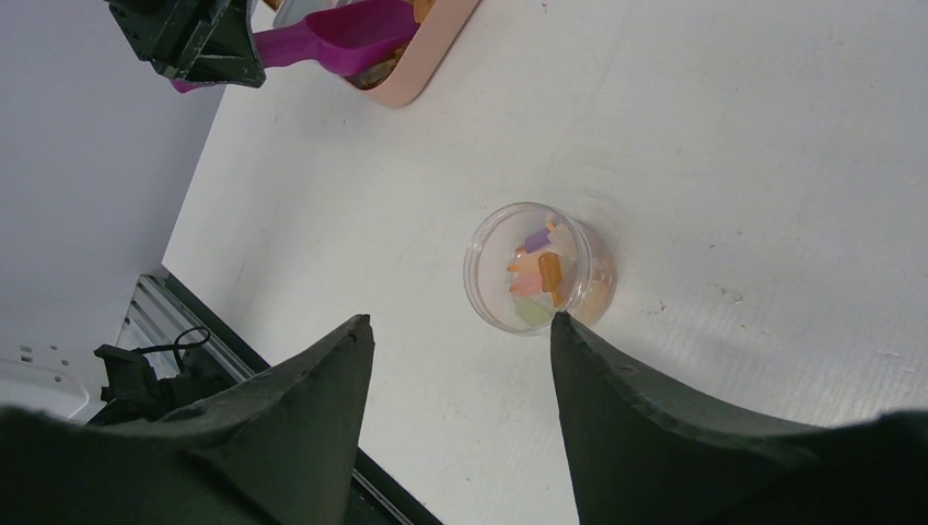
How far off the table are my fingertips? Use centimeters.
19.1
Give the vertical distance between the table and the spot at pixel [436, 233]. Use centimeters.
0.0
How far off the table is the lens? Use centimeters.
31.5
